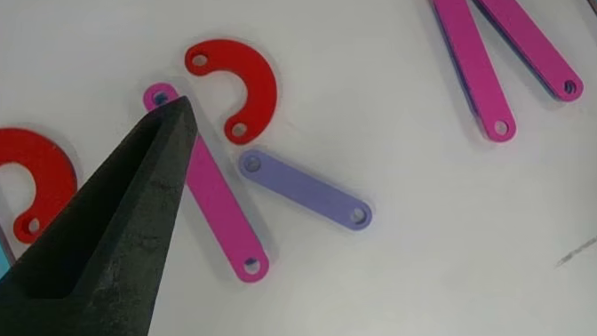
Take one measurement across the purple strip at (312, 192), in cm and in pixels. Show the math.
Actual span ≈ 8.9 cm
Opposite edges: (240, 156), (371, 221)
Span in pixels = √((371 - 240)² + (221 - 156)²) = 146 px
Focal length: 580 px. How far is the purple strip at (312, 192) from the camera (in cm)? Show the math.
Depth = focal length × actual span / span in pixels = 580 × 8.9 / 146 = 35.4 cm
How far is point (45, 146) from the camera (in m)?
0.330
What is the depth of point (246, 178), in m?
0.350
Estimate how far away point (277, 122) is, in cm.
35.8
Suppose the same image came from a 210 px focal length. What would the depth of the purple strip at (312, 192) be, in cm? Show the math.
Depth = focal length × actual span / span in pixels = 210 × 8.9 / 146 = 12.8 cm
